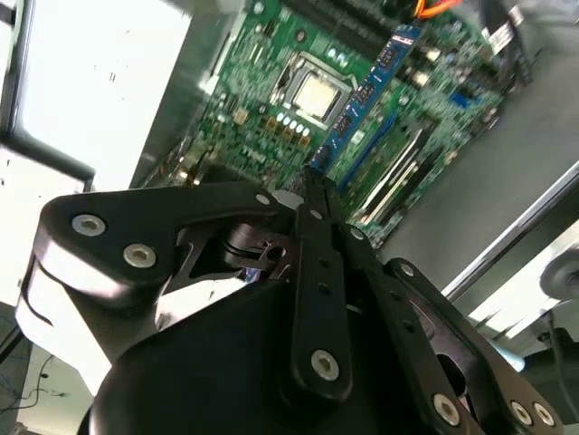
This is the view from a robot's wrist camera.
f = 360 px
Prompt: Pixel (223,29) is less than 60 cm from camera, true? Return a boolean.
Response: True

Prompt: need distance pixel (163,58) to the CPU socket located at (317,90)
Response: The real-world distance between pixel (163,58) and the CPU socket located at (317,90) is approximately 17.0 cm.

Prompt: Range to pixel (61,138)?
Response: The distance from the camera to pixel (61,138) is 22.9 cm.

